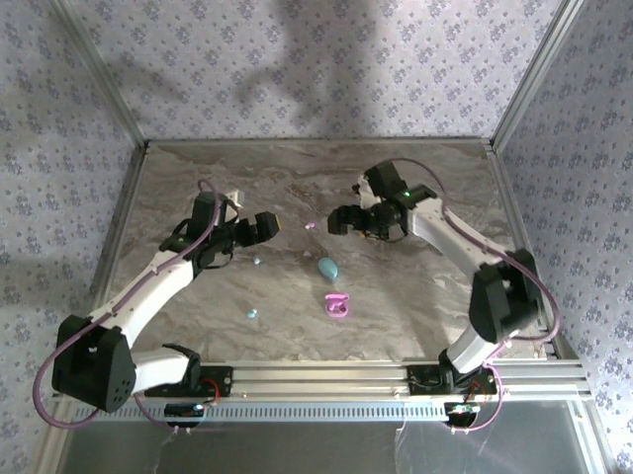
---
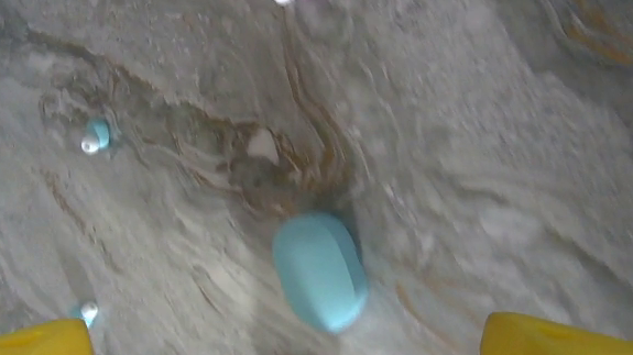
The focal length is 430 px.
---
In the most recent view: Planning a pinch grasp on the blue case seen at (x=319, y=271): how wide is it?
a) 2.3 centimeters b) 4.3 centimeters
b)
